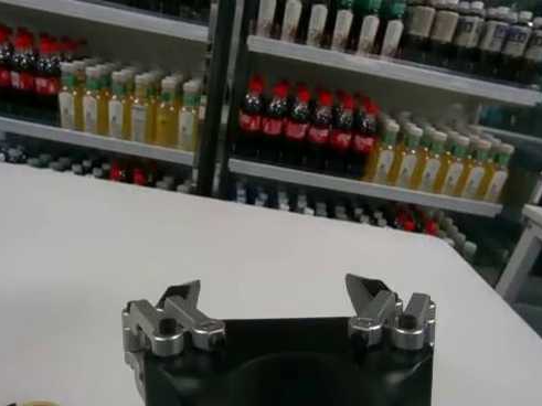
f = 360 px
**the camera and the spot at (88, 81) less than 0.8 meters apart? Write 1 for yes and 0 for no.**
0

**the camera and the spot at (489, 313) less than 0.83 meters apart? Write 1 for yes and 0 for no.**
1

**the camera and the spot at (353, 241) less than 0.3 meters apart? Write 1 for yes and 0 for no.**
0

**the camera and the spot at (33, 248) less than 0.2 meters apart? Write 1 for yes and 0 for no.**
0

